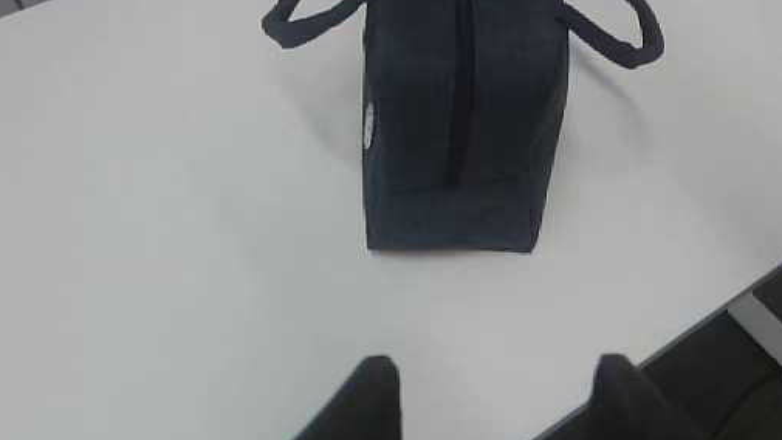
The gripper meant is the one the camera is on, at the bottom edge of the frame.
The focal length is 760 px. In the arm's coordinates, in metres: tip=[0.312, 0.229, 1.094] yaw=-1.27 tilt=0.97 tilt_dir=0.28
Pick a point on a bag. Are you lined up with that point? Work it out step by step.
Bag: at (471, 17)
Going straight down, the gripper lands: below the image
Offset right in the image: about -0.004 m
Offset up in the image: about 0.280 m
Image right, in the arm's axes = (cos(yaw), sin(yaw)) = (cos(-1.27), sin(-1.27)) = (0.296, -0.955)
Image up, in the arm's axes = (-sin(yaw), cos(yaw)) = (0.955, 0.296)
Move = offset right * image right + offset up * image up = -0.004 * (0.296, -0.955) + 0.280 * (0.955, 0.296) = (0.266, 0.087) m
Goal = tip + move = (0.312, 0.229) + (0.266, 0.087) = (0.578, 0.316) m
Length of the move = sqrt(0.266^2 + 0.087^2) = 0.280 m
Lined up (within 0.02 m)? 0.280 >= 0.02, so no
